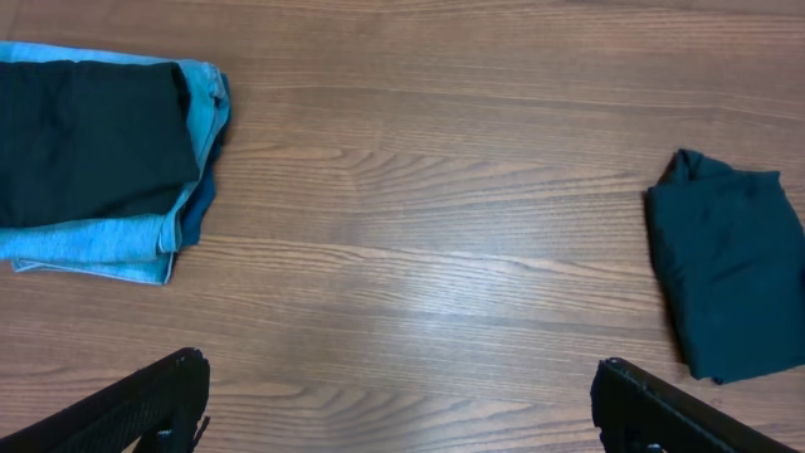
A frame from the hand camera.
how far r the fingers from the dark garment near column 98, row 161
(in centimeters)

The dark garment near column 98, row 161 is 43.3 cm away.

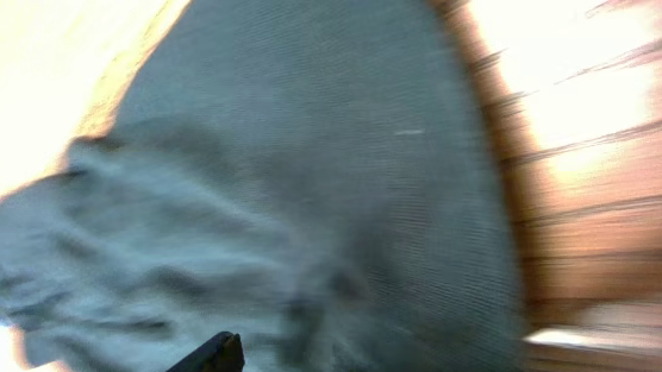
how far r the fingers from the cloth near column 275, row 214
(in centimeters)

The cloth near column 275, row 214 is 4.6 cm away.

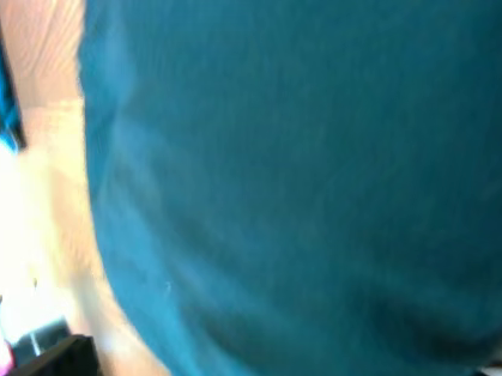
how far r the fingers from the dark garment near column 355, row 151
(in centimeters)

The dark garment near column 355, row 151 is 5.5 cm away.

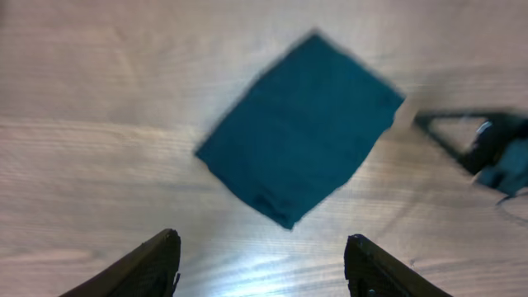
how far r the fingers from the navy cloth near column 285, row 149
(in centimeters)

The navy cloth near column 285, row 149 is 26.4 cm away.

